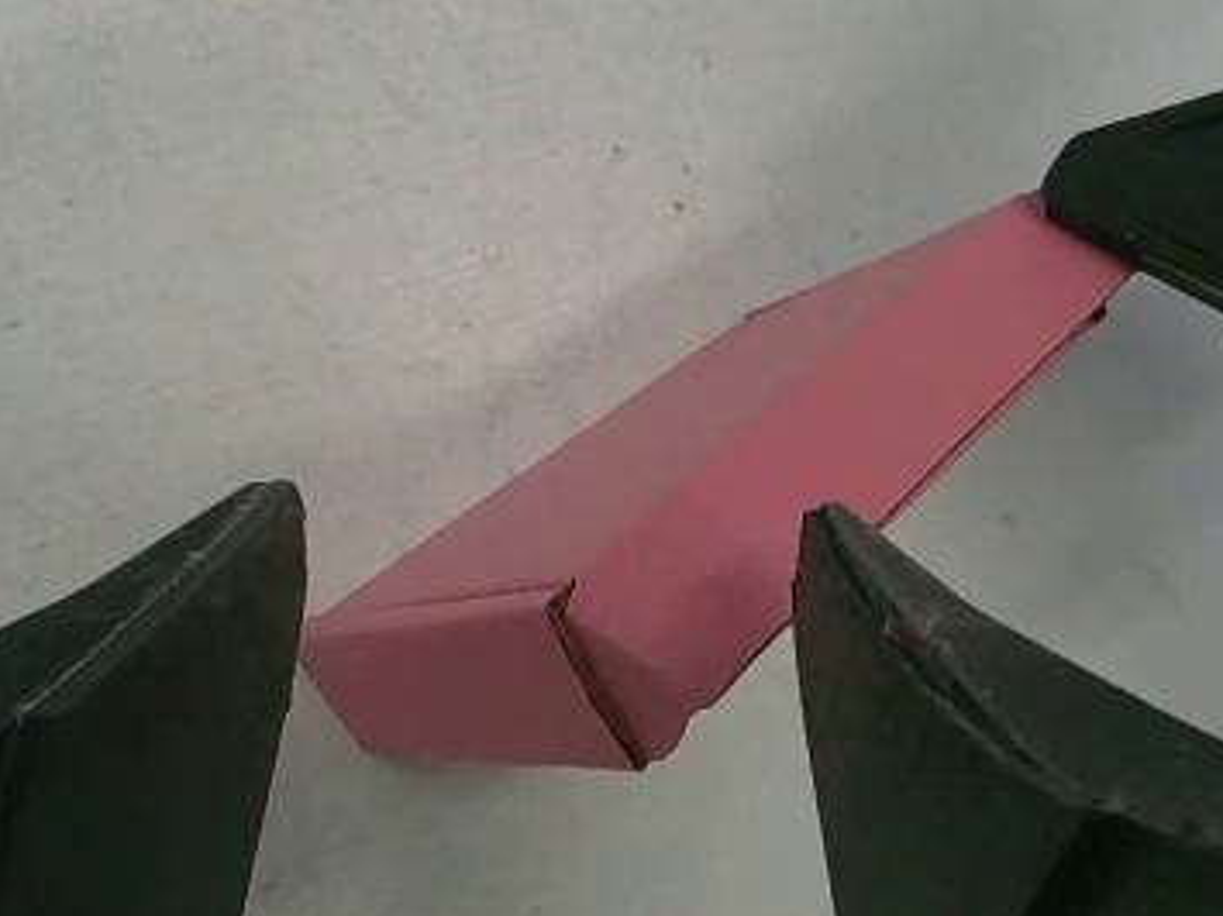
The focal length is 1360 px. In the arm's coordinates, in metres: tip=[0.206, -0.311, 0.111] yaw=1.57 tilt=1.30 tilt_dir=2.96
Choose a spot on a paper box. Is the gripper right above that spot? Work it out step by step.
Paper box: at (601, 597)
Spot straight below the gripper: (257, 643)
Offset right in the image ~ 0.014 m
Offset up in the image ~ -0.005 m, ignoring height (the point only appears above the landing spot because of the viewpoint)
Image right, in the arm's axes = (cos(yaw), sin(yaw)) = (cos(1.57), sin(1.57)) = (0.001, 1.000)
Image up, in the arm's axes = (-sin(yaw), cos(yaw)) = (-1.000, 0.001)
Move = offset right * image right + offset up * image up = 0.014 * (0.001, 1.000) + (-0.005) * (-1.000, 0.001) = (0.005, 0.014) m
New position = tip + move = (0.206, -0.311) + (0.005, 0.014) = (0.211, -0.297) m
Distance to move = sqrt(0.005**2 + 0.014**2) = 0.015 m
Lined up (within 0.02 m)? 0.015 < 0.02, so yes
